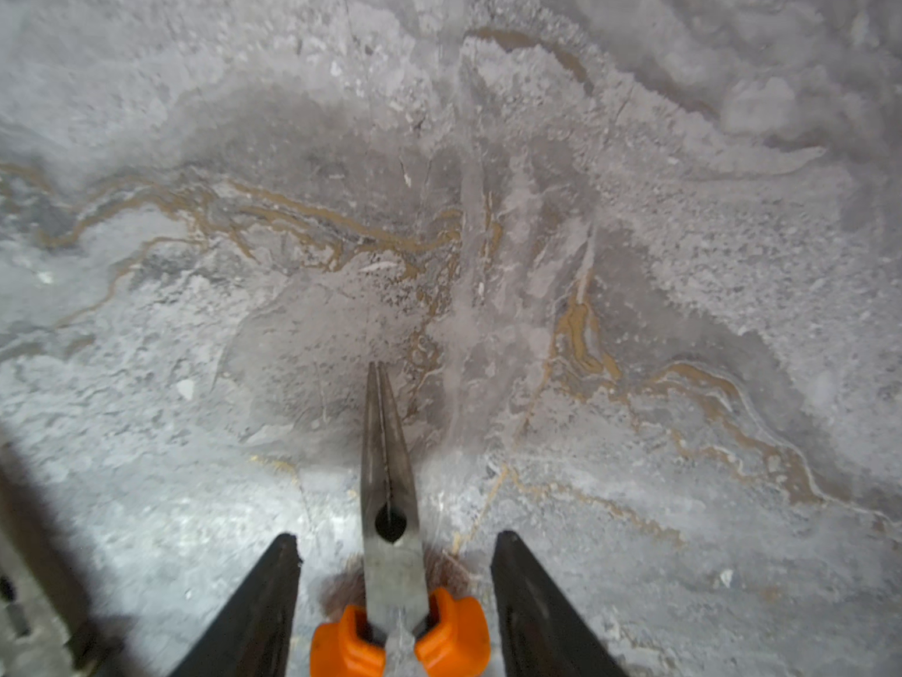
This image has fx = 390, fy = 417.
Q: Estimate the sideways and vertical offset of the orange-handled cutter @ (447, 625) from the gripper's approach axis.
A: right by 1.4 centimetres, then down by 4.1 centimetres
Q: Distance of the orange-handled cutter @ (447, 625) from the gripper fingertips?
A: 4.4 centimetres
